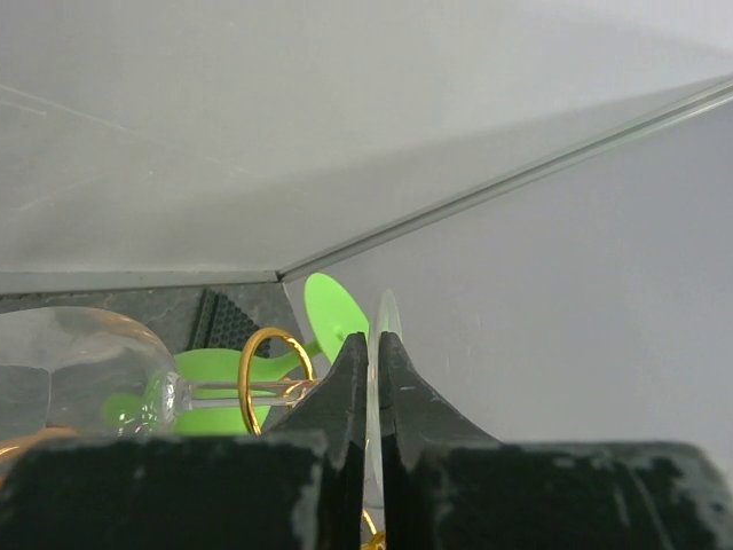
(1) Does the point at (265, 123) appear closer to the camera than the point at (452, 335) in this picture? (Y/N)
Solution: Y
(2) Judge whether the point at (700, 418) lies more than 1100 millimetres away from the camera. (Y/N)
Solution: N
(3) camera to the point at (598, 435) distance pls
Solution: 849 millimetres
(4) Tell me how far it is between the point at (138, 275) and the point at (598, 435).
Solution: 780 millimetres
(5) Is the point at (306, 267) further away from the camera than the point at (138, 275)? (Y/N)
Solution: Y
